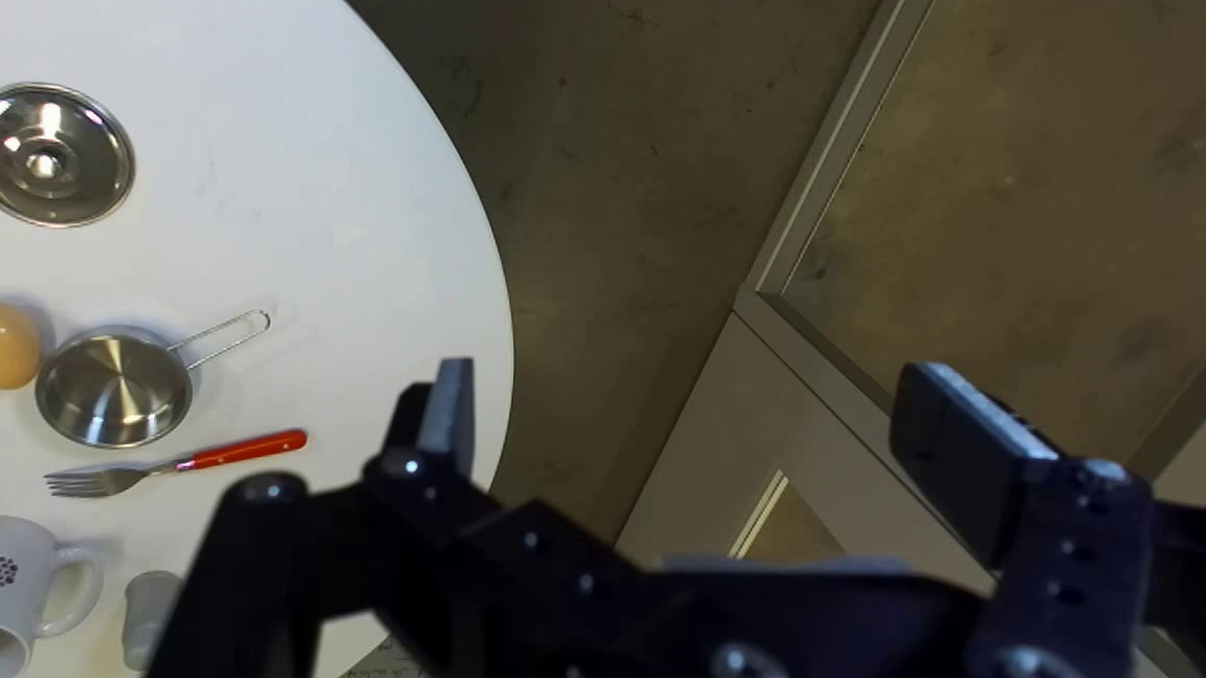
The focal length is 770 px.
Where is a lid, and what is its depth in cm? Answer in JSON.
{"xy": [48, 160], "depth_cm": 46.5}
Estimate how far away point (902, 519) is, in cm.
102.5
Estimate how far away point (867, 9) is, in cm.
127.4
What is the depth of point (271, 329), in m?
0.549
